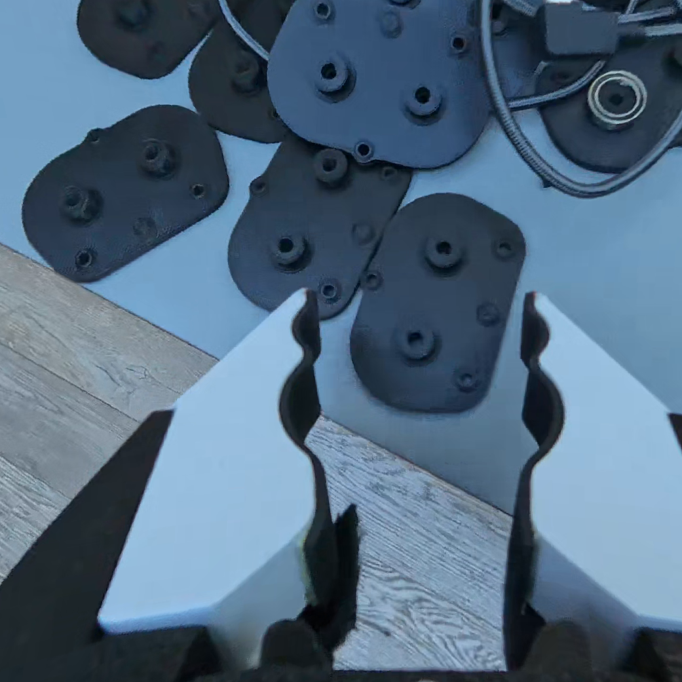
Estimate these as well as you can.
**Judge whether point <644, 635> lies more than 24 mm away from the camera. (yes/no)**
yes

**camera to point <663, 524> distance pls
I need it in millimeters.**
66

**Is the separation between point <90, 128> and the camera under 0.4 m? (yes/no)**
yes

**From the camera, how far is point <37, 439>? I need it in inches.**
40.2

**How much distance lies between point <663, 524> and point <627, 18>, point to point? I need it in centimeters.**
16.3

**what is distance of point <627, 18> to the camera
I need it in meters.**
0.157

